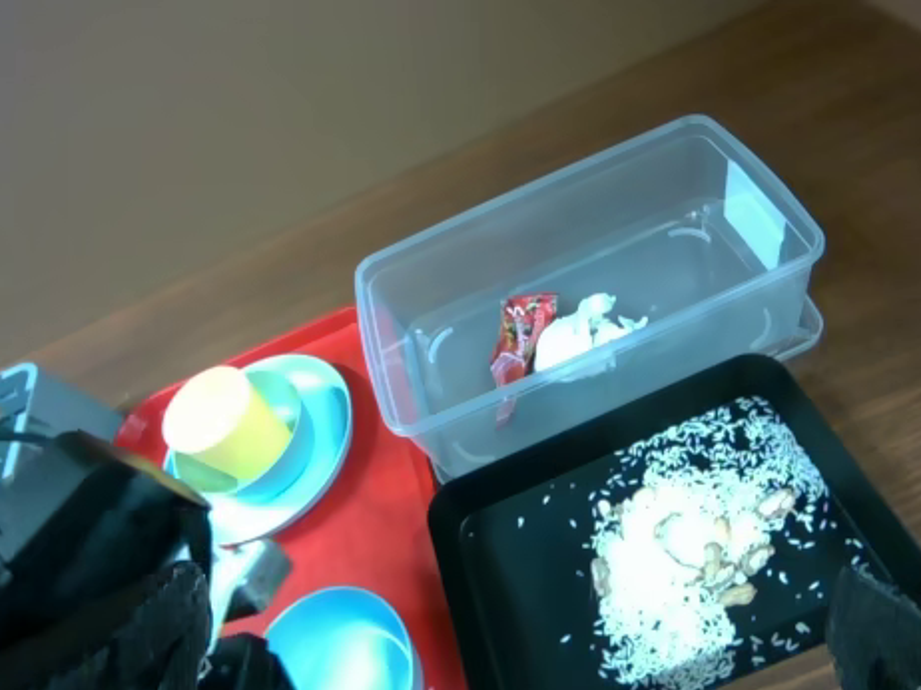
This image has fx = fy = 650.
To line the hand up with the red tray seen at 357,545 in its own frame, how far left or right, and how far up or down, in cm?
You'd move 12.4 cm to the left and 26.4 cm down.
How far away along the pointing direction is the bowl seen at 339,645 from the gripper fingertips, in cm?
The bowl seen at 339,645 is 24.6 cm ahead.
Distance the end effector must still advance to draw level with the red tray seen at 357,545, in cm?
31.5 cm more.
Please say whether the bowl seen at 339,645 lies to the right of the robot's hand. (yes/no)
No.
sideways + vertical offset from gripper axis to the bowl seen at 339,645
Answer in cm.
Aligning the claw with the bowl seen at 339,645 in the end effector's frame takes 12.4 cm to the left and 29.1 cm down.
